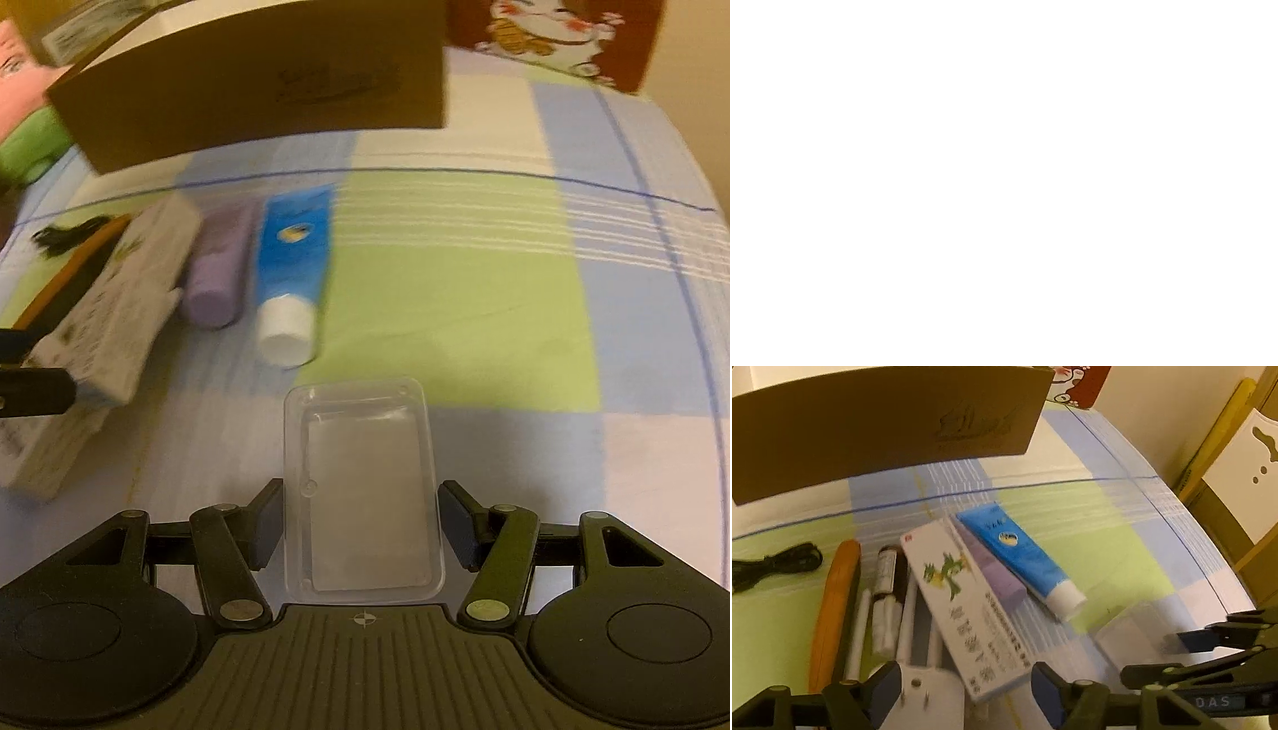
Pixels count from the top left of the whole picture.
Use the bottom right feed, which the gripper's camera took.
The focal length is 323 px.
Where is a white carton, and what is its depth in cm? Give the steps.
Pixel: (964, 609)
Endpoints: (934, 622), (993, 592)
Size in the image = sqrt((993 - 934)^2 + (622 - 592)^2) = 66 px
Physical size ≈ 3.9 cm
Distance = focal length * physical size / size in the image = 323 * 3.9 / 66 = 19.1 cm
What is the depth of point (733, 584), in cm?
20.9
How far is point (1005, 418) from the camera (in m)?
0.310
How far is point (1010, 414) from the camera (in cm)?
30.7
